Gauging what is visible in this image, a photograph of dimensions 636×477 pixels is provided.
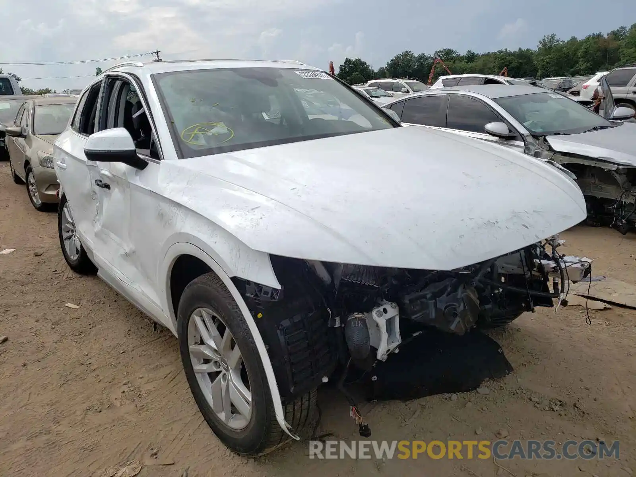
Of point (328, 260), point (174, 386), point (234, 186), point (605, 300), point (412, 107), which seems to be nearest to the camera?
point (328, 260)

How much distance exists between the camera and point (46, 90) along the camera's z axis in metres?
37.4

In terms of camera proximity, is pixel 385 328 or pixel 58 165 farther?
pixel 58 165

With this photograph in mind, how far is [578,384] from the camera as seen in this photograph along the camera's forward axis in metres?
2.84

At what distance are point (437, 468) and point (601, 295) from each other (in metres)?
2.50

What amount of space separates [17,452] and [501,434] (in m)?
2.50

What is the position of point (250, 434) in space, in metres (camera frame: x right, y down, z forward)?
(-0.31, 0.89, 2.19)

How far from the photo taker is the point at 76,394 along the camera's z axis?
294 cm

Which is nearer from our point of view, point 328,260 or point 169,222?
point 328,260

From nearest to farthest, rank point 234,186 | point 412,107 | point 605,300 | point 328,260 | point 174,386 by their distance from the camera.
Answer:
point 328,260 → point 234,186 → point 174,386 → point 605,300 → point 412,107

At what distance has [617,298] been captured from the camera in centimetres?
388

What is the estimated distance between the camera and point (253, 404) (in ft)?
6.89

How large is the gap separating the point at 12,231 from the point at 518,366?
6.37m

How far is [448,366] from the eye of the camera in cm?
259

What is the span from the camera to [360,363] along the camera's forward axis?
2156 mm

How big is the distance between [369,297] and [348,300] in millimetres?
103

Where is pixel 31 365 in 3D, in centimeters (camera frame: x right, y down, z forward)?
(-195, 86, 329)

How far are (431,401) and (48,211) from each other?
681 cm

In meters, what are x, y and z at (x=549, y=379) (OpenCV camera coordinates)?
(1.39, 0.85, 2.89)

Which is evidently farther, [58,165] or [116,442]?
[58,165]

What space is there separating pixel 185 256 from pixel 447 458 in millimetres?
1622

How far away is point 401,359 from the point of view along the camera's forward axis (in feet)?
8.03

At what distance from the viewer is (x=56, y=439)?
8.48ft
